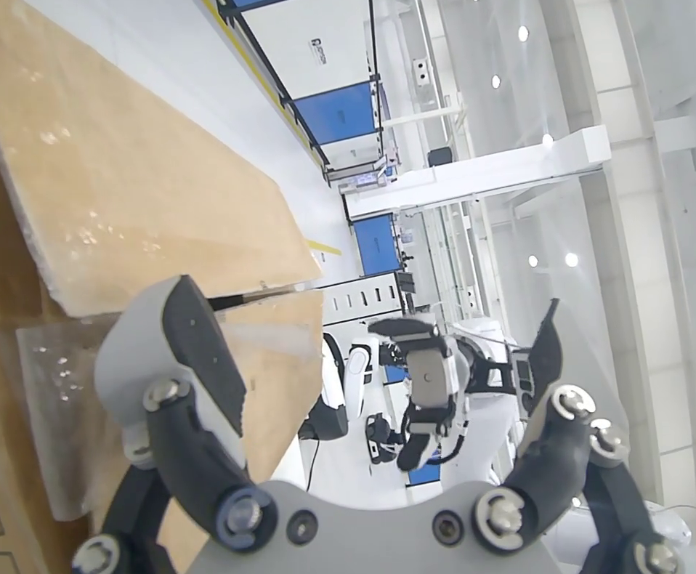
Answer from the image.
the surface at x=444, y=176 camera depth	22 feet.
more distant of the surface at x=57, y=3 / the surface at x=454, y=32	The surface at x=454, y=32.
depth to the surface at x=126, y=35	5 feet.
distant one of the surface at x=211, y=110, the surface at x=620, y=538	The surface at x=211, y=110.
